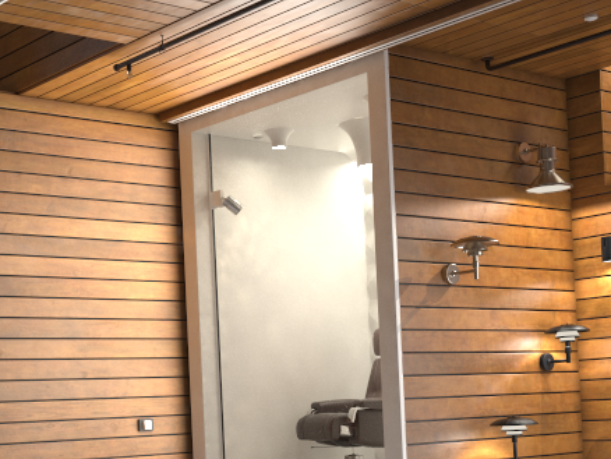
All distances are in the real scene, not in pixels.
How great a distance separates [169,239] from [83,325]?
97cm

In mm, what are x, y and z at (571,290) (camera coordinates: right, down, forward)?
(1766, 418, 8376)

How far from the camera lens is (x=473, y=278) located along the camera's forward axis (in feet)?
25.2

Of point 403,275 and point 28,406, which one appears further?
point 28,406

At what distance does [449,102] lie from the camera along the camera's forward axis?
7.75 metres

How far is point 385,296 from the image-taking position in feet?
23.8

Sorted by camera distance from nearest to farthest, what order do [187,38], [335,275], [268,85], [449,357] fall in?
[187,38]
[449,357]
[268,85]
[335,275]

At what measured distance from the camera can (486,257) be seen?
25.6 ft

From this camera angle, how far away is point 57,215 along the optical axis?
8.13 m

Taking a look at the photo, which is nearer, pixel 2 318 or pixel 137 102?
pixel 2 318

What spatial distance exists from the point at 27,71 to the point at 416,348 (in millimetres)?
3036

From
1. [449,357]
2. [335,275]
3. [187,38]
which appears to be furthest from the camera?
[335,275]

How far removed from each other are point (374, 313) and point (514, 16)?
3.16 metres

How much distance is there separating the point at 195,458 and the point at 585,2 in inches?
154

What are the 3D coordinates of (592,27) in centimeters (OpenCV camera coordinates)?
(163, -113, 741)

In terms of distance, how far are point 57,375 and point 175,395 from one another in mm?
967

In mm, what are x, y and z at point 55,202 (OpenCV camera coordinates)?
(-1644, -174, 8131)

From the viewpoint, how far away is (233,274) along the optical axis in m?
8.83

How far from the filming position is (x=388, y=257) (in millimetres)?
7267

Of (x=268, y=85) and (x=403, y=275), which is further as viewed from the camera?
(x=268, y=85)

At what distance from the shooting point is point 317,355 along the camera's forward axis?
9272mm

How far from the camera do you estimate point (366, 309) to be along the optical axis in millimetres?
9680

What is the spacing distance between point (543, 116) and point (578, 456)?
7.37 feet
